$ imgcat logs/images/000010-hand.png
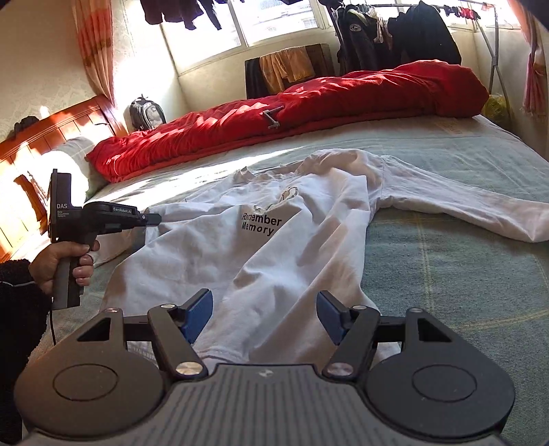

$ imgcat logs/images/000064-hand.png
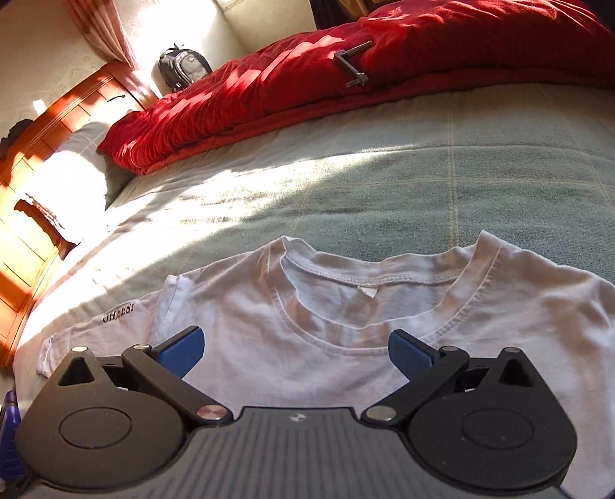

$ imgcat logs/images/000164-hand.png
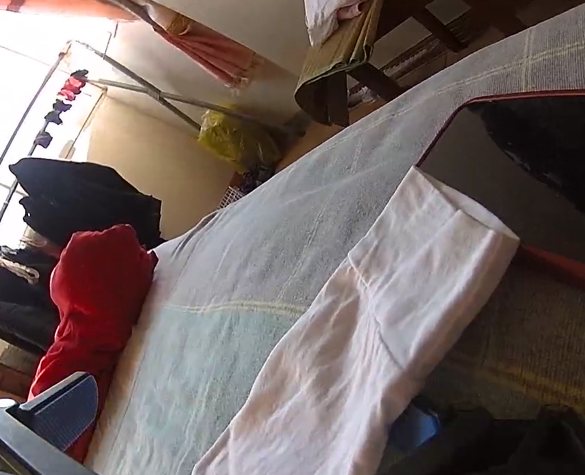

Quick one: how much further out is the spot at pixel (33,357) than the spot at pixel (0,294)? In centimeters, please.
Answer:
approx. 35.3 cm
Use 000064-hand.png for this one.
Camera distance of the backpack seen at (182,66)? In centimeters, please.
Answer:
approx. 127.3 cm
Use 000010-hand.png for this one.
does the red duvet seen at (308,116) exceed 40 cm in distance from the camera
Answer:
yes
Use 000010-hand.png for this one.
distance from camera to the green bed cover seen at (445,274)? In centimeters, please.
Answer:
approx. 20.1 cm
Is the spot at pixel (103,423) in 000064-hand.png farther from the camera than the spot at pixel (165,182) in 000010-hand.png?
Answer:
no
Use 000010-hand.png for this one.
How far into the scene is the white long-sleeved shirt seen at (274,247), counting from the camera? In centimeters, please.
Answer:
approx. 25.6 cm
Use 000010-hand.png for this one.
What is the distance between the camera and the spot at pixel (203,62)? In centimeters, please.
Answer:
approx. 210.6 cm
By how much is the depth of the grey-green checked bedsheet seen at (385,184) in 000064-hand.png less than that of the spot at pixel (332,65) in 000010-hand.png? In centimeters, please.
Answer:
128.3 cm
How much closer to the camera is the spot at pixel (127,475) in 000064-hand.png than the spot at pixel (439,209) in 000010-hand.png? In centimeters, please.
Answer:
22.4 cm
